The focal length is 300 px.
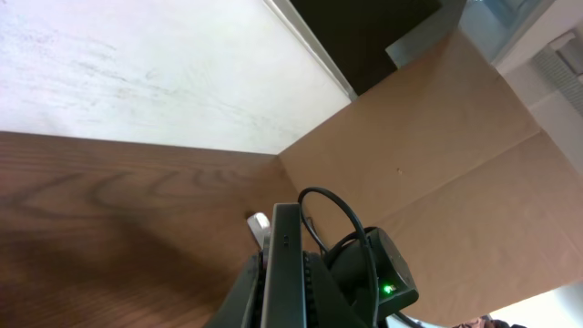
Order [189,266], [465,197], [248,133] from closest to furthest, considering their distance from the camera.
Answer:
1. [189,266]
2. [248,133]
3. [465,197]

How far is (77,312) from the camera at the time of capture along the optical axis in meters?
0.338

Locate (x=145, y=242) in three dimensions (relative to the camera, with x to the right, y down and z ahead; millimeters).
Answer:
(-236, 125, 467)

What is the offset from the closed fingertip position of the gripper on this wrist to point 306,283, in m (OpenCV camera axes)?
(0.004, -0.003, -0.020)

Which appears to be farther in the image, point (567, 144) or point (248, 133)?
point (567, 144)

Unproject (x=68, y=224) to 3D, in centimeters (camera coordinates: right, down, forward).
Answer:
(-29.5, 7.9, 38.4)

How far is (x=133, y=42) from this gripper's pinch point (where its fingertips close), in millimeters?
386

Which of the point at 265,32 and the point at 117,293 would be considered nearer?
the point at 117,293

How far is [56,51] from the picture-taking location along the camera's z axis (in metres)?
0.325

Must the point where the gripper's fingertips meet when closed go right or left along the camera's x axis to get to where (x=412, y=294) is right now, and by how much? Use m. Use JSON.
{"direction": "right", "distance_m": 0.100}

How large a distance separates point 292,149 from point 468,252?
0.702 metres

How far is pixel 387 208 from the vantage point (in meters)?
1.038

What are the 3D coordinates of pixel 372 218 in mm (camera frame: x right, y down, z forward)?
(280, 193, 1059)

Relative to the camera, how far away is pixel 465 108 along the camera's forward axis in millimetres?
931

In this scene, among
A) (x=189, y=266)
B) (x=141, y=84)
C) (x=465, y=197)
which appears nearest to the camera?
(x=141, y=84)

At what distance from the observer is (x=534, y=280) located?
33.60 inches

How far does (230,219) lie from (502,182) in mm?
814

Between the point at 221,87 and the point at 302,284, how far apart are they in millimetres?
532

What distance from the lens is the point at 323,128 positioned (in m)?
1.136

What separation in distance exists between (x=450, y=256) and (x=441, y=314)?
0.625 ft

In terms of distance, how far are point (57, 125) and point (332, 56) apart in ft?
2.337

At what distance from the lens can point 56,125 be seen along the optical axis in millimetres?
422

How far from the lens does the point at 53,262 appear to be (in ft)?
1.132

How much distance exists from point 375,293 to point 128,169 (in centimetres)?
46.8

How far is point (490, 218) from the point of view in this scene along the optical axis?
0.908 meters

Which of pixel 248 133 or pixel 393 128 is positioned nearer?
pixel 248 133

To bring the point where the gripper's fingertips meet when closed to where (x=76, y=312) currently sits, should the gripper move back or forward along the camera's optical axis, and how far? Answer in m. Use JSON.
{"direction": "forward", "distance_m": 0.242}
